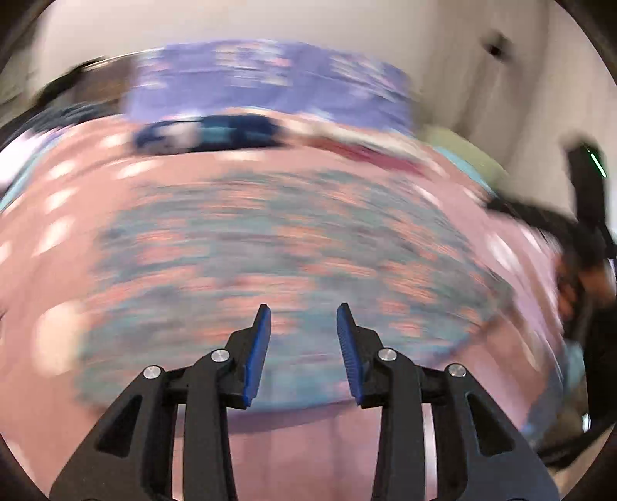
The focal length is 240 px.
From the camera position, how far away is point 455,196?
399 millimetres

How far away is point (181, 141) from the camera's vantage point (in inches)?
16.85

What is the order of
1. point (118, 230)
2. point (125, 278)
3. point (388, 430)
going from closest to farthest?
point (388, 430) → point (125, 278) → point (118, 230)

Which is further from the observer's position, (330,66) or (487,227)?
(330,66)

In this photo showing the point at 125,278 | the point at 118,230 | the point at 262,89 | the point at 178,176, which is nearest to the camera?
the point at 125,278

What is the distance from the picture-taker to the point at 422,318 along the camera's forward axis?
19.1cm

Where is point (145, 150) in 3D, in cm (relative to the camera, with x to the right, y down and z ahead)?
(-37.1, -23.2, 42.6)

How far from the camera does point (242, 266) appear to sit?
196 mm

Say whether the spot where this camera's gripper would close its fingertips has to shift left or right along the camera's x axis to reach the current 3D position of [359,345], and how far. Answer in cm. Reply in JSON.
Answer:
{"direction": "right", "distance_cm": 2.1}

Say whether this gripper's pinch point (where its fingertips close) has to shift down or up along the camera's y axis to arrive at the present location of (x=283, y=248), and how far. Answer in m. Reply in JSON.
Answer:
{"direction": "up", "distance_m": 0.036}

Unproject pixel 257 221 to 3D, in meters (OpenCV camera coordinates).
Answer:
(-0.051, -0.030, 0.248)

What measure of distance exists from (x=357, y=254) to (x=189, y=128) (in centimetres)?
44.5

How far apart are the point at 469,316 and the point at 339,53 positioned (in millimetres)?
1317

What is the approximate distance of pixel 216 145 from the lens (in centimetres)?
44.0

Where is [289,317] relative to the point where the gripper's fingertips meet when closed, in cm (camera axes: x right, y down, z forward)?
(-1.1, 1.5, 4.0)

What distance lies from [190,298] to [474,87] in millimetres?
1670

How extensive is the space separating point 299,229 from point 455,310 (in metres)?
0.188

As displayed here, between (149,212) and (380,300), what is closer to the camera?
(380,300)

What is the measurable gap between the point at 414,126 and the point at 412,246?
1.192 meters

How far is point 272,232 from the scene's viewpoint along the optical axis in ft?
0.784

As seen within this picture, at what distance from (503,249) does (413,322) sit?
11.12 inches

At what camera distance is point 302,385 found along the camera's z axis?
0.135 m

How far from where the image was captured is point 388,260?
0.237m

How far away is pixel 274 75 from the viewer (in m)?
0.875

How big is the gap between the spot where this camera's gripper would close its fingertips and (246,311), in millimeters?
57

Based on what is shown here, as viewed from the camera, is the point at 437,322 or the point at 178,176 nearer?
the point at 437,322

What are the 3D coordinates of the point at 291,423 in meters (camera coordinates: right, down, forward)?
(-0.008, 0.105, 0.116)
